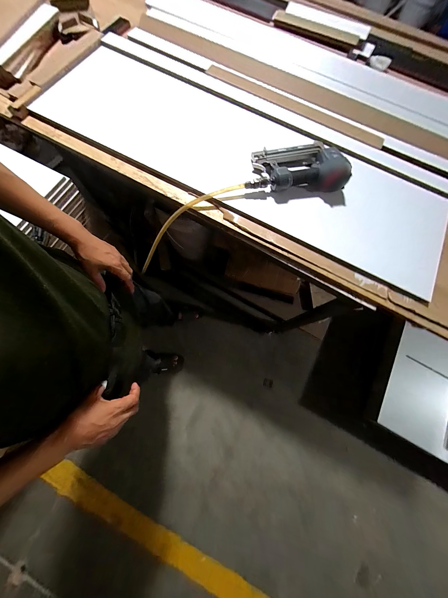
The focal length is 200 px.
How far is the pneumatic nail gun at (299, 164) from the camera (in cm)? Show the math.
Edges: (252, 166), (352, 167)
True span ≈ 27.4 cm
Apparent span = √((352 - 252)² + (167 - 166)²) = 100 px
Distance from the camera = focal length × true span / apparent span = 200 × 27.4 / 100 = 54.8 cm
